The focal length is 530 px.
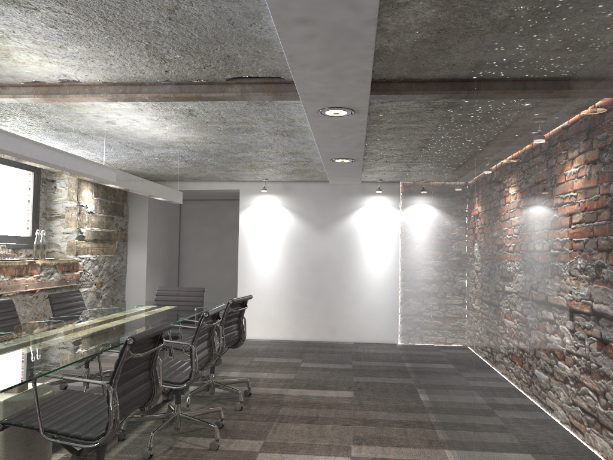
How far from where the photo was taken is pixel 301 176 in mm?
6735

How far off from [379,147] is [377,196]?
2363 mm

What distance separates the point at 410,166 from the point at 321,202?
1.71 metres

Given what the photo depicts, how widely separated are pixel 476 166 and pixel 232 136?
2.36 m

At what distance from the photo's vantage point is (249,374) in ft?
16.9

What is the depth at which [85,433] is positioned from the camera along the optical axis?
2.22m

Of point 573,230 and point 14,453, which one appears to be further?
point 14,453

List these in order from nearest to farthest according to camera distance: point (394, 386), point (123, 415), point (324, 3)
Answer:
point (324, 3)
point (123, 415)
point (394, 386)

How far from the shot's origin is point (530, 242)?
1.82 metres

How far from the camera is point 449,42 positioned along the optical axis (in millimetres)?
2380

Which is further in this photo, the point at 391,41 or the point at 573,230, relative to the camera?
the point at 391,41

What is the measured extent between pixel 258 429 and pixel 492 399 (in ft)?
6.00

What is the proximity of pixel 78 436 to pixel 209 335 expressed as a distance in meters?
1.41

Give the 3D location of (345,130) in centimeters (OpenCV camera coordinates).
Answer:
(26, -66, 355)

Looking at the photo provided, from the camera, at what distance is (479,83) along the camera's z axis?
2607 mm

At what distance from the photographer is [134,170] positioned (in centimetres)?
646

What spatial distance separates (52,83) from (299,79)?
1552 mm

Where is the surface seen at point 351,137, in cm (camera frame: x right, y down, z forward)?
(32, -65, 375)

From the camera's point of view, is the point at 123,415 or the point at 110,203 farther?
the point at 110,203

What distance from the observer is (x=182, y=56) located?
2.61 metres

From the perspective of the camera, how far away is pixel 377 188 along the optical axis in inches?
281

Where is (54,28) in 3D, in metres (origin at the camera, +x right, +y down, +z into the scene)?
(-1.09, -0.87, 2.30)

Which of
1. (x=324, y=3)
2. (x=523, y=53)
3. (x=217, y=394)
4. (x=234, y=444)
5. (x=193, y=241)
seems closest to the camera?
(x=324, y=3)
